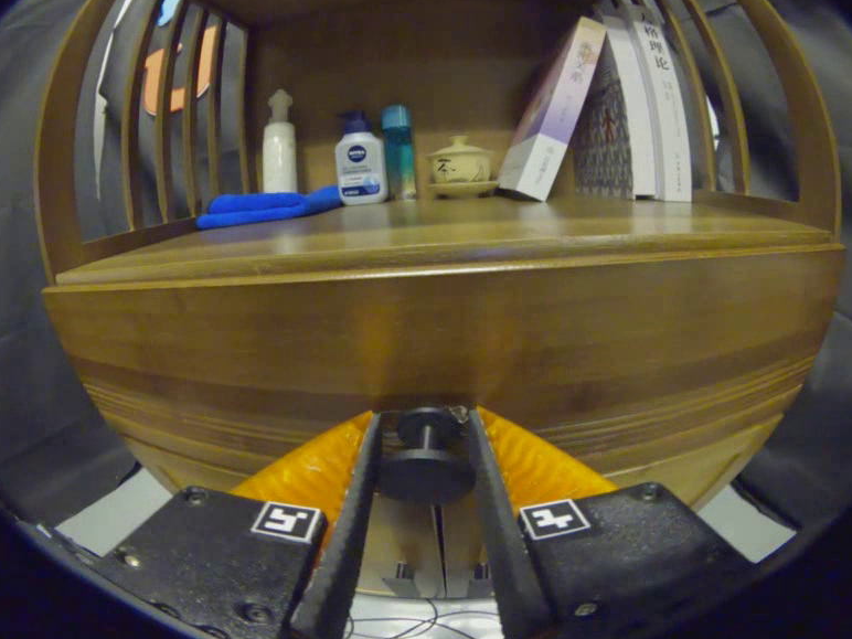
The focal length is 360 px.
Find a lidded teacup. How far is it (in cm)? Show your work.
Location: (460, 166)
Opposite edges: (430, 168), (492, 164)
Apparent size = √((492 - 430)² + (168 - 164)²) = 62 px
True size ≈ 7.0 cm
Depth = focal length · true size / apparent size = 360 · 7.0 / 62 = 40.6 cm
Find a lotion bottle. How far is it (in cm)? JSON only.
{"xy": [361, 166], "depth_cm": 41.3}
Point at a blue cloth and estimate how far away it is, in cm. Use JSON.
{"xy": [262, 206], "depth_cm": 32.9}
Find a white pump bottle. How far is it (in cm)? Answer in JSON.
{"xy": [278, 142], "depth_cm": 40.7}
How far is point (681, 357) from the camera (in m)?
0.125
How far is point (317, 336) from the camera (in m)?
0.129
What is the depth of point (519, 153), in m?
0.339
